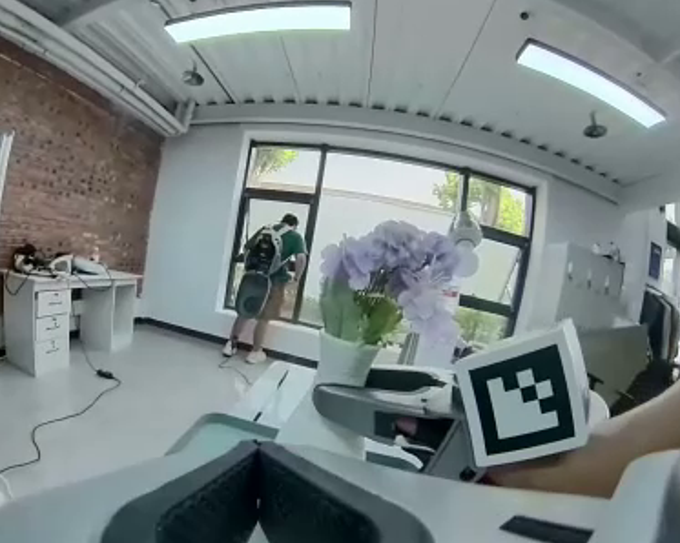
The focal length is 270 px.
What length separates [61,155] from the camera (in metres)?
1.503

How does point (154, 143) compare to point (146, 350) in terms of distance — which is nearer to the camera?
point (146, 350)

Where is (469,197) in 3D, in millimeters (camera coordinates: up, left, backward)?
(851, -1503, -3229)

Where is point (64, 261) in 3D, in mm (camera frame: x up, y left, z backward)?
(144, 1945, -1363)

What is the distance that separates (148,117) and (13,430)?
308.3 cm

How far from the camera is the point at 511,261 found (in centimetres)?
327.4

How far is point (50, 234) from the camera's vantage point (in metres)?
1.497

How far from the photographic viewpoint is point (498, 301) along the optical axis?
10.746 feet

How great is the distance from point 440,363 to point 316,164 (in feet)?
8.254

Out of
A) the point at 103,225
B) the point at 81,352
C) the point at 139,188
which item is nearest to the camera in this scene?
the point at 81,352

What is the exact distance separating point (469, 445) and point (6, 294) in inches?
99.97

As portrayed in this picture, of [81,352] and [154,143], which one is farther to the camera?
[154,143]

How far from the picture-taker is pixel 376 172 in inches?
127.65

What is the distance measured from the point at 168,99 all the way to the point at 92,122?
43.14 inches

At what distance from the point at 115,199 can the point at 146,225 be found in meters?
0.598

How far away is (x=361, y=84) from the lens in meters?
2.473

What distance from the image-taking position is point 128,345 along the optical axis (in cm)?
210.5

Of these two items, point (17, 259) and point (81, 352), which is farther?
point (81, 352)

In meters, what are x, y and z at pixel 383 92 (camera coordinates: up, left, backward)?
(1.715, -0.492, -2.552)

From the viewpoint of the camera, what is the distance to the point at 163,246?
2.873m

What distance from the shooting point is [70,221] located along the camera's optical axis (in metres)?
1.704

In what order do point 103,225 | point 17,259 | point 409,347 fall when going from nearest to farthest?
point 409,347 < point 17,259 < point 103,225

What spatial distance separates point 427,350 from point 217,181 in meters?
2.861
